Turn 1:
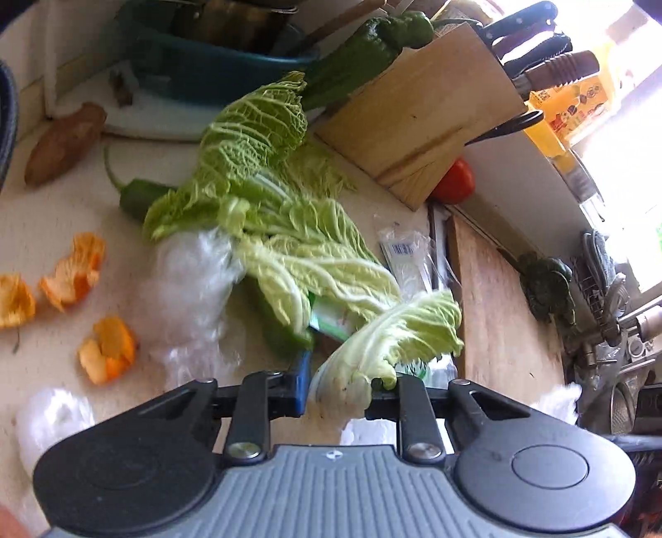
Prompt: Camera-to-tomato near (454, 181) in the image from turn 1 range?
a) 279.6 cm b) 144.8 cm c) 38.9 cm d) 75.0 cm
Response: c

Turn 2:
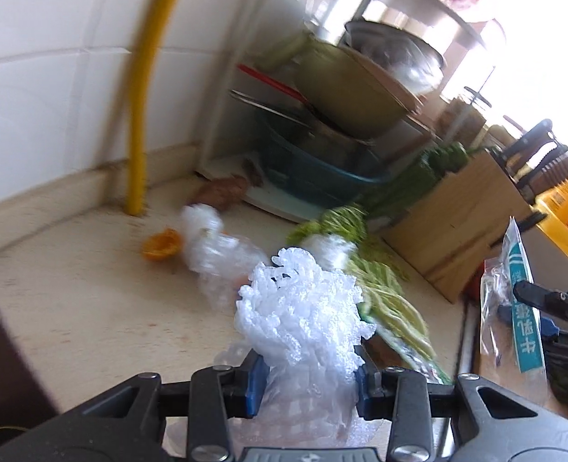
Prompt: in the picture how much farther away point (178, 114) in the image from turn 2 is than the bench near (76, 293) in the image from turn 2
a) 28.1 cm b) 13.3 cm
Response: b

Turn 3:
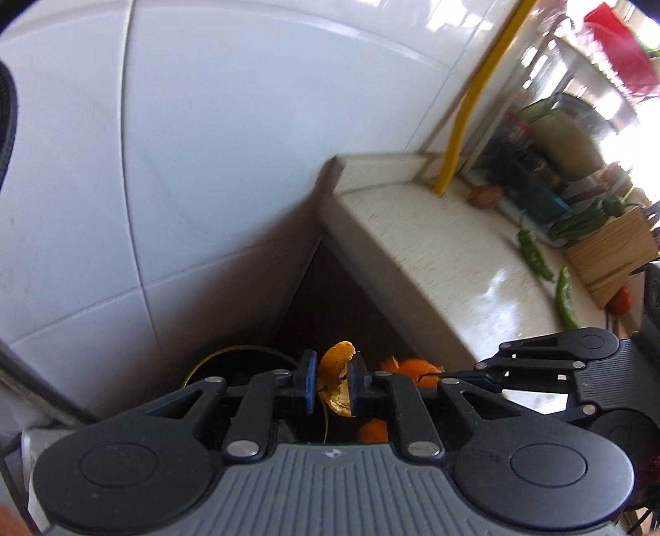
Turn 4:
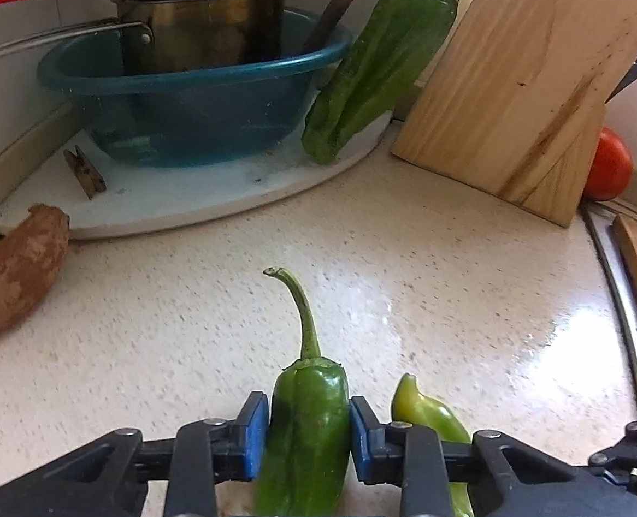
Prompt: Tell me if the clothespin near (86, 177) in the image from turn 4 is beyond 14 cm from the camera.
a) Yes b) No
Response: a

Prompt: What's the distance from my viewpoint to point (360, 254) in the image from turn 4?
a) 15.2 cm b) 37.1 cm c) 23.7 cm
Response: c

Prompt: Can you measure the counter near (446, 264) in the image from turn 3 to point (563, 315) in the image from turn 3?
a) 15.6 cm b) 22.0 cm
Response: b

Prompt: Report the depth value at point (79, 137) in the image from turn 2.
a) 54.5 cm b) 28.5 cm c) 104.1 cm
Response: b

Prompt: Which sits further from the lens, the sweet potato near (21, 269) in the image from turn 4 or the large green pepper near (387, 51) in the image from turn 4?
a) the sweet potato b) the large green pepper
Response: b

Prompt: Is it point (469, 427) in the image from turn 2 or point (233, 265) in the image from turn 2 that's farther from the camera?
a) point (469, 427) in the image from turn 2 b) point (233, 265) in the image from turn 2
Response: b

